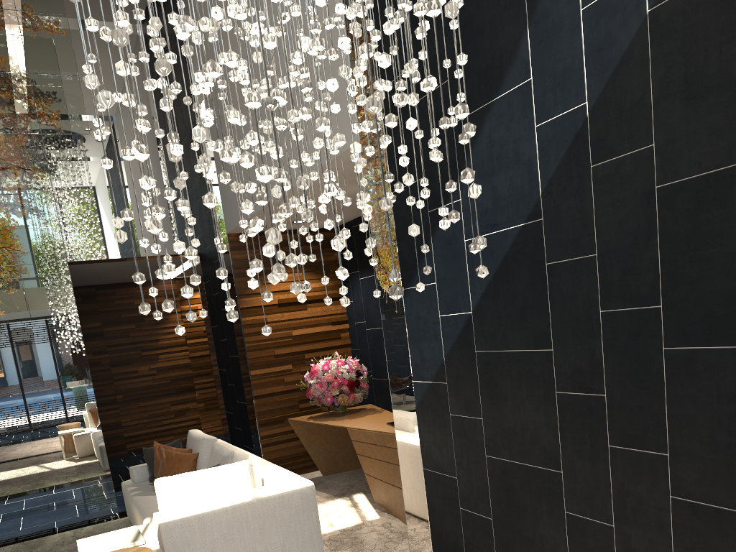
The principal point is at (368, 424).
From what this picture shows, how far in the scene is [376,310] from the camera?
6738 mm

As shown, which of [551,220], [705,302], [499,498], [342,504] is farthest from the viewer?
[342,504]

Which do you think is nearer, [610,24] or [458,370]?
[610,24]

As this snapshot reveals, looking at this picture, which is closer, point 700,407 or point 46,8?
point 700,407

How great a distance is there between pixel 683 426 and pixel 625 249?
683mm

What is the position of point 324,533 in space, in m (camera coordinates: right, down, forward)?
(-0.36, 0.91, 5.16)

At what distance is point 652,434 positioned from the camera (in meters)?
2.35

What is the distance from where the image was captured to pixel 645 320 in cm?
228

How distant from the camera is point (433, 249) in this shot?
3373 mm

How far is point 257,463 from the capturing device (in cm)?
423

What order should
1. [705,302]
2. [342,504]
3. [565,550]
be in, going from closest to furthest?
[705,302] → [565,550] → [342,504]

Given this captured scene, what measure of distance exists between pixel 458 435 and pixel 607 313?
1.26 meters

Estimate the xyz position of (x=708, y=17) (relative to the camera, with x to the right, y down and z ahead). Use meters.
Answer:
(1.03, -1.24, 1.88)

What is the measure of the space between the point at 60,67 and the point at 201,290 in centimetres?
279

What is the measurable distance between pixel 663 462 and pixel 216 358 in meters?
6.62

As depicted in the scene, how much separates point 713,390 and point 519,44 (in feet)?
5.31

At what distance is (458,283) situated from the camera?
3.23 metres

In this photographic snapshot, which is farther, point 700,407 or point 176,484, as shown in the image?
point 176,484

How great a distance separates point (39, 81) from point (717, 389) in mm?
6835

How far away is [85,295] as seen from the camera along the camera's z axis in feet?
32.6

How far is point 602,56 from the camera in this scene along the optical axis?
2229mm

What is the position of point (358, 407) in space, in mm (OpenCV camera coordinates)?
(-109, -191, 6970)

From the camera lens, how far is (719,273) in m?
2.00
